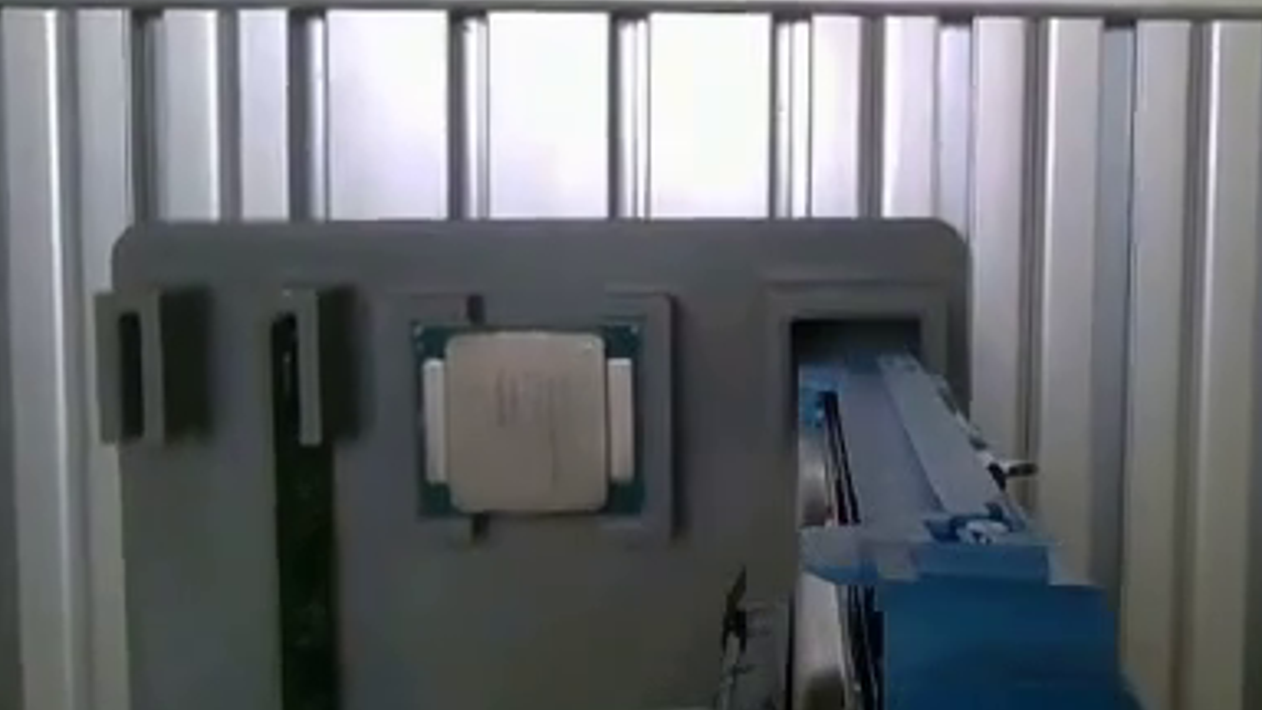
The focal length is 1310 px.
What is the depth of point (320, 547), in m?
0.309
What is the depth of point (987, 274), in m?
0.322
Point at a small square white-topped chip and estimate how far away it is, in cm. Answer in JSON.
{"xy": [517, 422], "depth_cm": 30.1}
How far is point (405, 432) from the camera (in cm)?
31.0
